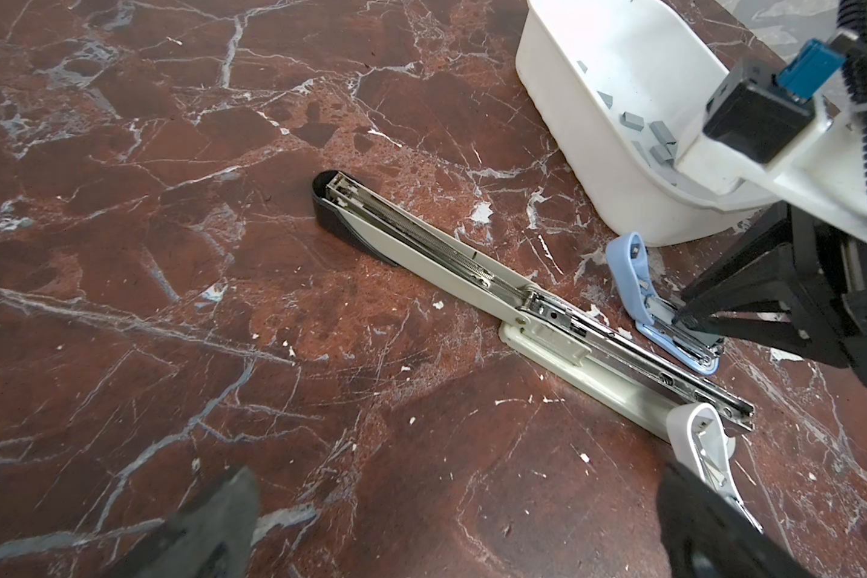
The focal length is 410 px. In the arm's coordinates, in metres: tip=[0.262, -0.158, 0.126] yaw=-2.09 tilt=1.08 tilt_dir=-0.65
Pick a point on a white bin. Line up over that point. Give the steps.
White bin: pixel (569, 100)
Where the gripper would land: (392, 522)
Error right in the picture ≈ 0.110 m
Error up in the picture ≈ 0.257 m
Picture right, in the arm's axes = (cos(yaw), sin(yaw)) = (cos(-2.09), sin(-2.09)) = (-0.496, -0.868)
Picture up, in the arm's axes = (-sin(yaw), cos(yaw)) = (0.868, -0.496)
Move = error right * picture right + error up * picture up = 0.110 * (-0.496, -0.868) + 0.257 * (0.868, -0.496) = (0.169, -0.223) m
New position = tip + move = (0.262, -0.158) + (0.169, -0.223) = (0.431, -0.381) m
Distance to move = sqrt(0.169^2 + (-0.223)^2) = 0.280 m
Lined up before moving (within 0.02 m)? 0.280 >= 0.02, so no
